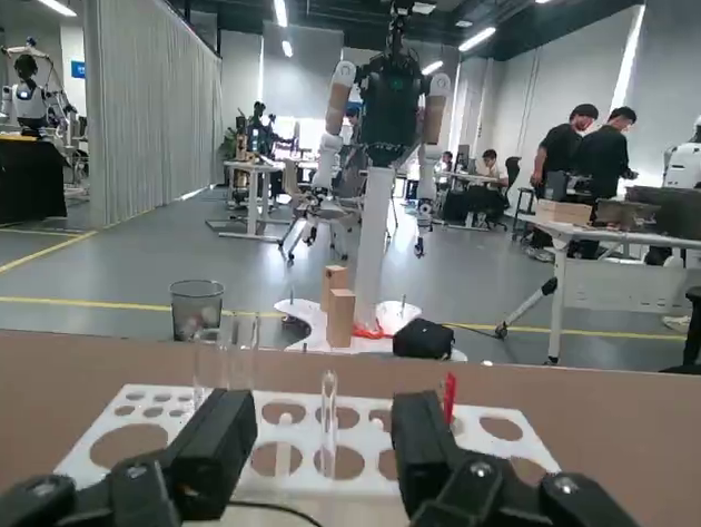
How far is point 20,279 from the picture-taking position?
8.747 feet

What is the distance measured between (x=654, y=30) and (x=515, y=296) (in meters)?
4.09

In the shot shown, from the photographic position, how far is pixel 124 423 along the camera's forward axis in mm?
200

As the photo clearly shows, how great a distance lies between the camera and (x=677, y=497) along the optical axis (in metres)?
0.33

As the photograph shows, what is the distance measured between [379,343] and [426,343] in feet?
0.88

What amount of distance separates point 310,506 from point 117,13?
5.13 metres

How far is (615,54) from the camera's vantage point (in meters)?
5.43

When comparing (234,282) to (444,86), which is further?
(234,282)

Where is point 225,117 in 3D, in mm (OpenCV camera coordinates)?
(-2022, -2358, 6975)

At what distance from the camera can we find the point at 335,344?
1.94 meters

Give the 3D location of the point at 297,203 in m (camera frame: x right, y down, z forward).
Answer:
(-0.471, -0.537, 3.865)

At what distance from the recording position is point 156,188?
17.891 ft

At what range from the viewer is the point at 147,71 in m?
4.88

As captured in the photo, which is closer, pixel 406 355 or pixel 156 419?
pixel 156 419

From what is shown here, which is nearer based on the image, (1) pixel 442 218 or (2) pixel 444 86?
(2) pixel 444 86

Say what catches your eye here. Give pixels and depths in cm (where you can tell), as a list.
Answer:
- red-tipped tube [450,398]
- clear tube [326,423]
- rack [140,418]: 20.5 cm

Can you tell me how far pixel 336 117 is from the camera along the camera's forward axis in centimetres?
188.3

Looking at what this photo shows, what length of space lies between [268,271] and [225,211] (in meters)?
2.76
